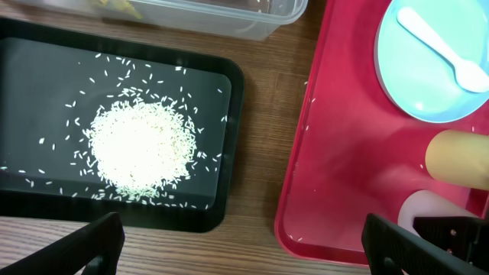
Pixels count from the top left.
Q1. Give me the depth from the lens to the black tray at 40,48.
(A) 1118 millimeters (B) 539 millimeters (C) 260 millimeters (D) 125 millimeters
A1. C

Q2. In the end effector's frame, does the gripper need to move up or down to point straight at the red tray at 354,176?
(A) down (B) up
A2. A

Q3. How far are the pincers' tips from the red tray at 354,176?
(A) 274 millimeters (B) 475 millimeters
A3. A

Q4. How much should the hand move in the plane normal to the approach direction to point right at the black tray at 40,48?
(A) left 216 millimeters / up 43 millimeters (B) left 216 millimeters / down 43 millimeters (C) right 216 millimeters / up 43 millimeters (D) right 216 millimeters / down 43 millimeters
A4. A

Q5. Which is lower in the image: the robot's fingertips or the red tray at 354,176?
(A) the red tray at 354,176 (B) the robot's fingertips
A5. B

